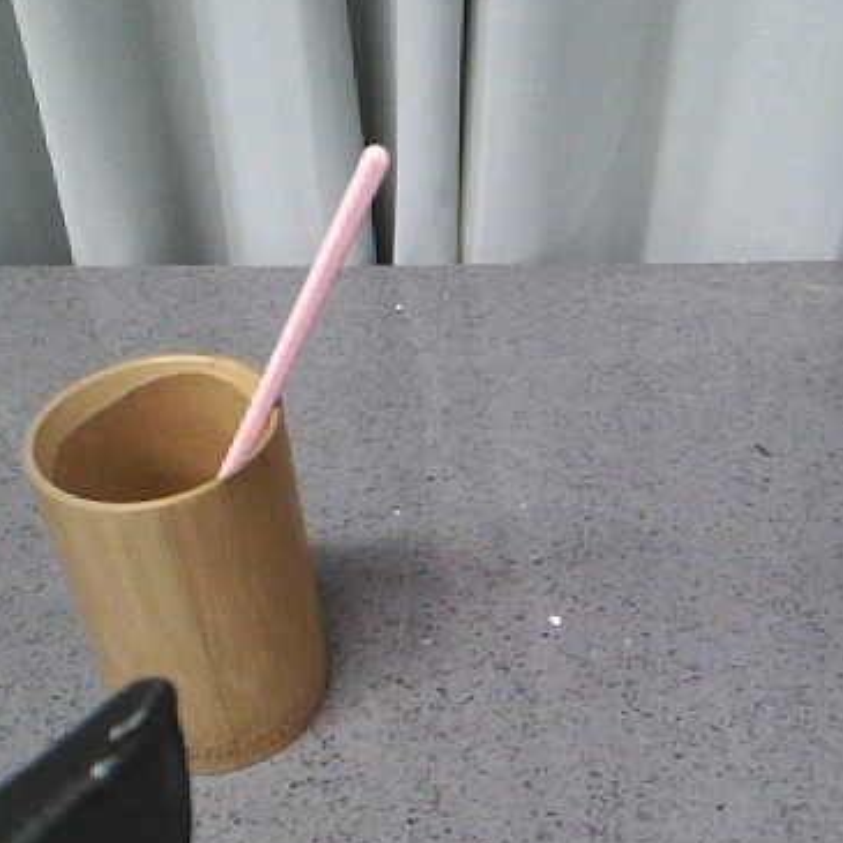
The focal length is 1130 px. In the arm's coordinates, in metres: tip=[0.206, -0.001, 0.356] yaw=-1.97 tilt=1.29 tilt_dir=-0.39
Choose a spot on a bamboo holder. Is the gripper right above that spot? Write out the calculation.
Bamboo holder: at (183, 562)
Going straight down, the gripper lands: below the image
Offset right in the image ~ -0.114 m
Offset up in the image ~ 0.181 m
Image right, in the arm's axes = (cos(yaw), sin(yaw)) = (cos(-1.97), sin(-1.97)) = (-0.389, -0.921)
Image up, in the arm's axes = (-sin(yaw), cos(yaw)) = (0.921, -0.389)
Move = offset right * image right + offset up * image up = -0.114 * (-0.389, -0.921) + 0.181 * (0.921, -0.389) = (0.211, 0.035) m
New position = tip + move = (0.206, -0.001) + (0.211, 0.035) = (0.417, 0.034) m
Length of the move = sqrt(0.211**2 + 0.035**2) = 0.214 m
Lined up (within 0.02 m)? 0.214 >= 0.02, so no
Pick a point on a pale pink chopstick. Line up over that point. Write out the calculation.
Pale pink chopstick: at (312, 306)
Going straight down, the gripper lands: below the image
Offset right in the image ~ -0.073 m
Offset up in the image ~ 0.234 m
Image right, in the arm's axes = (cos(yaw), sin(yaw)) = (cos(-1.97), sin(-1.97)) = (-0.389, -0.921)
Image up, in the arm's axes = (-sin(yaw), cos(yaw)) = (0.921, -0.389)
Move = offset right * image right + offset up * image up = -0.073 * (-0.389, -0.921) + 0.234 * (0.921, -0.389) = (0.244, -0.024) m
New position = tip + move = (0.206, -0.001) + (0.244, -0.024) = (0.450, -0.025) m
Length of the move = sqrt(0.244**2 + (-0.024)**2) = 0.245 m
Lined up before moving (within 0.02 m)? 0.245 >= 0.02, so no
